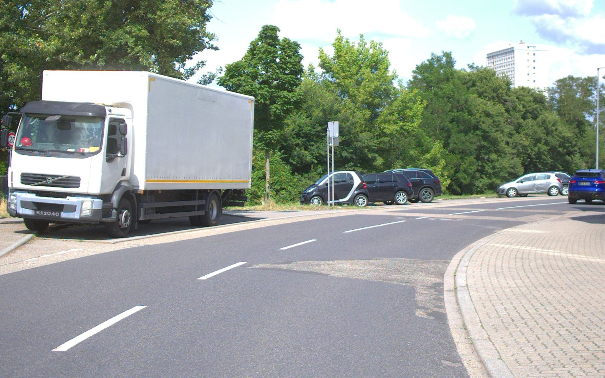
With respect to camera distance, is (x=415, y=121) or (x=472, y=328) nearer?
(x=472, y=328)

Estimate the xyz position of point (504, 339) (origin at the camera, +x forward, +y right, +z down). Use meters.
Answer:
(10.41, 1.96, 1.47)

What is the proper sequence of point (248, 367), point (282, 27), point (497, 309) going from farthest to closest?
1. point (282, 27)
2. point (497, 309)
3. point (248, 367)

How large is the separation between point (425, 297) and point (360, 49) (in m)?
55.9

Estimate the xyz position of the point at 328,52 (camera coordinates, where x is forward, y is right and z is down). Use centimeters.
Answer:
(6756, 174, -824)

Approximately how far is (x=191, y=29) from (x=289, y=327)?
19.8m

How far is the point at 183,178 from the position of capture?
81.6ft

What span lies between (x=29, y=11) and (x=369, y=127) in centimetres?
4068

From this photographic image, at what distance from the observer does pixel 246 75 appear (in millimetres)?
40550

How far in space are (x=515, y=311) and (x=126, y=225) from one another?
11715 millimetres

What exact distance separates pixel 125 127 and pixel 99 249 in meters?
3.80

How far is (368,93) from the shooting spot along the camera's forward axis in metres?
64.6

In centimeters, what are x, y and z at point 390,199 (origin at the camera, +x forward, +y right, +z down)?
(4783, 398, 62)

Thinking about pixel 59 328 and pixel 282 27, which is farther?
pixel 282 27

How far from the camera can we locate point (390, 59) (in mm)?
67555

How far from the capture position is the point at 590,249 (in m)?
21.8

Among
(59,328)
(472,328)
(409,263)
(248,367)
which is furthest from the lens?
(409,263)

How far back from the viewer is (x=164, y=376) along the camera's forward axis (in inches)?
317

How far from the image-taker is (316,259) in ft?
61.8

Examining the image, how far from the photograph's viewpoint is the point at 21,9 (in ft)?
80.0

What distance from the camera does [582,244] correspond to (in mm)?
23121

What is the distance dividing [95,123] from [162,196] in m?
2.88

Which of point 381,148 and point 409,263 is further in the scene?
point 381,148
